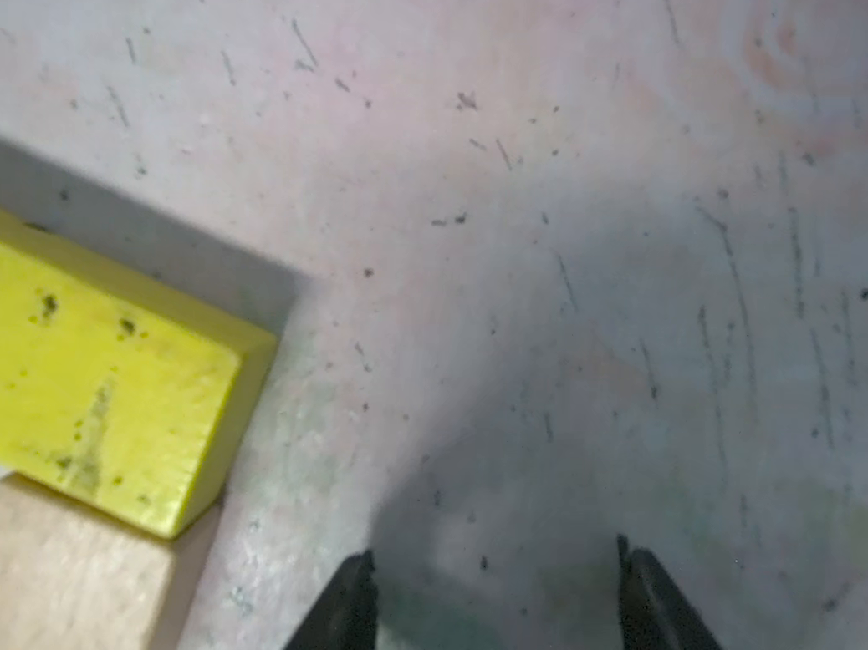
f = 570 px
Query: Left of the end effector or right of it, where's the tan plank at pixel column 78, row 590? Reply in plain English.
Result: From the hand's current position, the tan plank at pixel column 78, row 590 is to the left.
